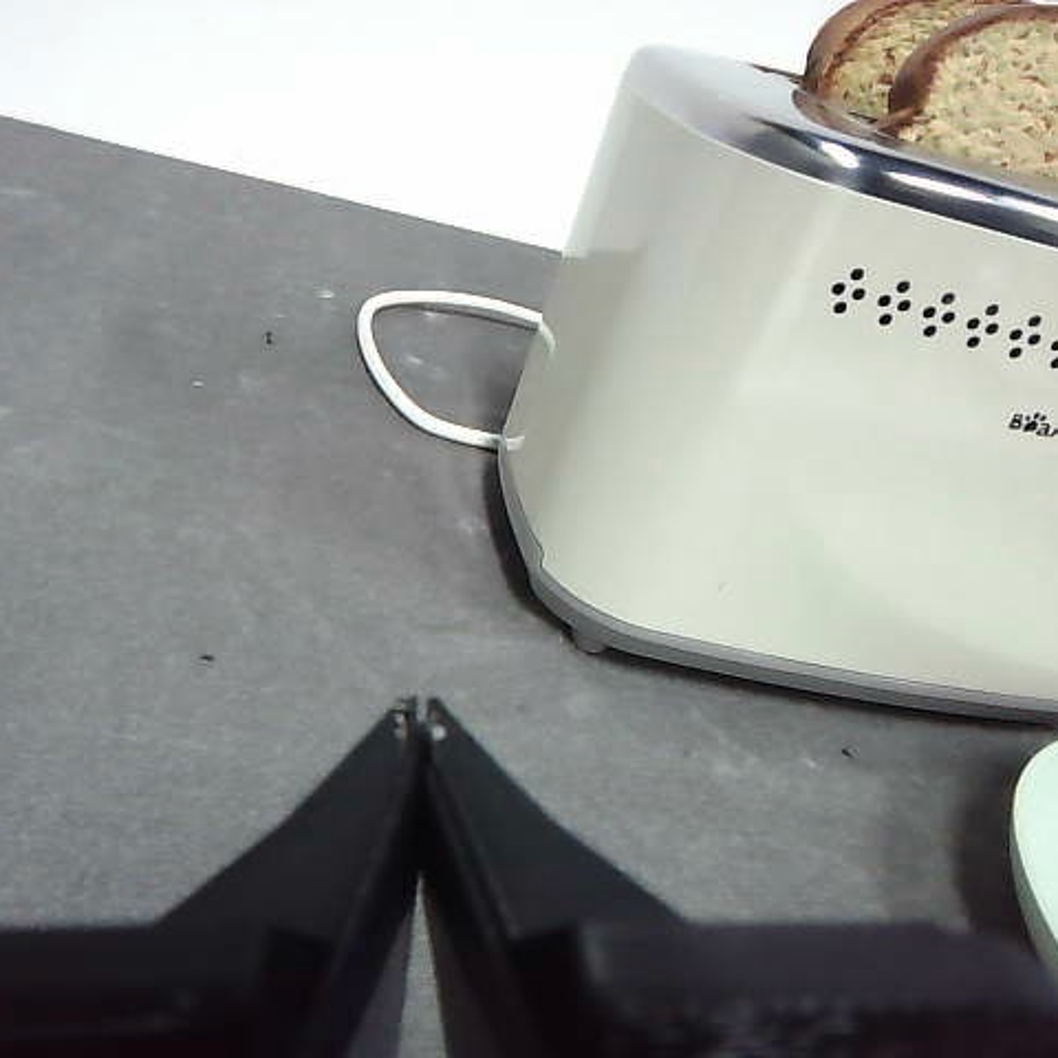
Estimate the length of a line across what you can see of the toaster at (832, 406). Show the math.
Actual size ≈ 17.7 cm
Endpoints: (783, 684), (881, 138)
Size in the image = √((881 - 783)² + (684 - 138)²) = 555 px
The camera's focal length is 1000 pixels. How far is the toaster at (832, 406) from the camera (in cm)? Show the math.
Depth = focal length · actual size / size in the image = 1000 · 17.7 / 555 = 31.9 cm
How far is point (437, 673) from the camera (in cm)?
32.8
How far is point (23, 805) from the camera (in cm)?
25.0
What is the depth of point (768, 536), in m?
0.31
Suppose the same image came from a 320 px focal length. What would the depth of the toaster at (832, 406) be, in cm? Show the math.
Depth = focal length · actual size / size in the image = 320 · 17.7 / 555 = 10.2 cm
